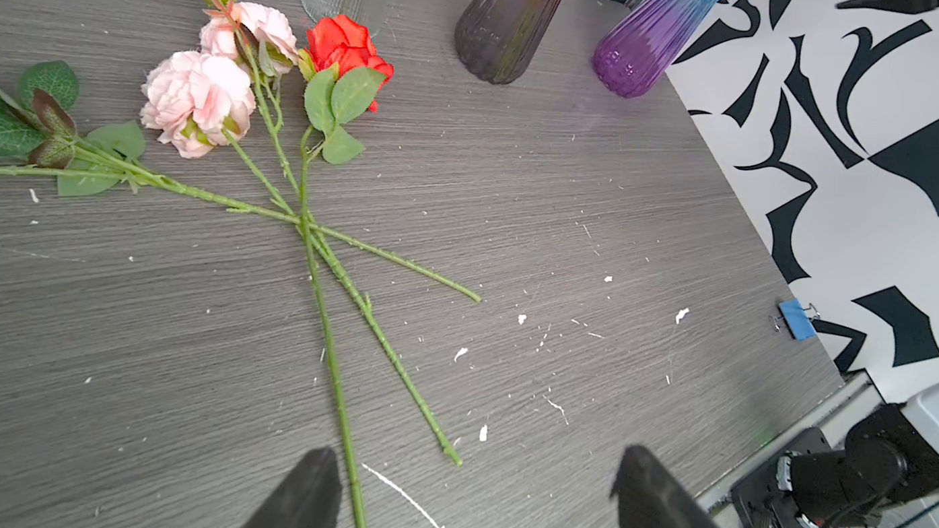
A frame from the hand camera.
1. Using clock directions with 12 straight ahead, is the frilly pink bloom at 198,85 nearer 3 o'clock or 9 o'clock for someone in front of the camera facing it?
3 o'clock
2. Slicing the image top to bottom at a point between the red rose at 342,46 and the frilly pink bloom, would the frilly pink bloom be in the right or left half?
left
